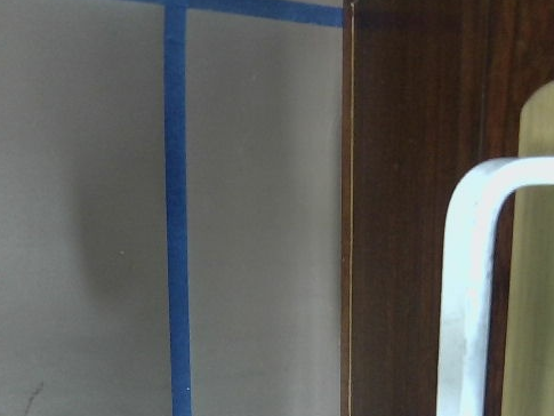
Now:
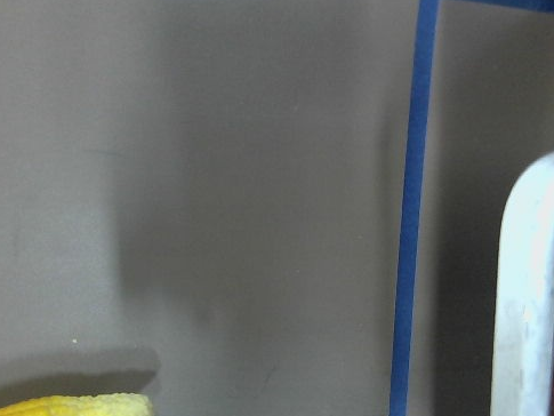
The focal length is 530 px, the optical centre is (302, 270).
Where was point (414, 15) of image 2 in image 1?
[160, 25]
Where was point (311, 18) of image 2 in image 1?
[43, 29]
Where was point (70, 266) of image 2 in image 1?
out of view
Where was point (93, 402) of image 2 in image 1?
out of view
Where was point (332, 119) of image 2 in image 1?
[79, 132]
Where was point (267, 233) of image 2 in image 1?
[15, 253]
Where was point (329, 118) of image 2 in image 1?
[75, 131]
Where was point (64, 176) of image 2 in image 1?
out of view
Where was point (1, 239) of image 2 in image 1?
out of view
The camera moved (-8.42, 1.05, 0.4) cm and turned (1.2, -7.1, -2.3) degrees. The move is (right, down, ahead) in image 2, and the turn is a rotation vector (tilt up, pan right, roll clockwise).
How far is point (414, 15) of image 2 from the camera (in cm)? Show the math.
Match in image 1: (160, 25)
Lens distortion: small
Without the rotation = (160, 25) rotated by (-1.2, 7.1, 2.3) degrees = (239, 40)
Disparity in x = 239 - 414 = -175 px
Pixels from centre = 239 - 302 = -63 px
Depth = (focal length × move right - pixels from centre × move ahead) / disparity = (530 × (-8.42) - (-63) × 0.4) / (-175) = (-4462.6 - (-25.2)) / (-175) = -4437.4 / (-175) = 25.4 cm
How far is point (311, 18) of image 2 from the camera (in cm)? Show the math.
Match in image 1: (43, 29)
Lens distortion: small
Without the rotation = (43, 29) rotated by (-1.2, 7.1, 2.3) degrees = (131, 45)
Disparity in x = 131 - 311 = -180 px
Pixels from centre = 131 - 302 = -171 px
Depth = (focal length × move right - pixels from centre × move ahead) / disparity = (530 × (-8.42) - (-171) × 0.4) / (-180) = (-4462.6 - (-68.4)) / (-180) = -4394.2 / (-180) = 24.4 cm
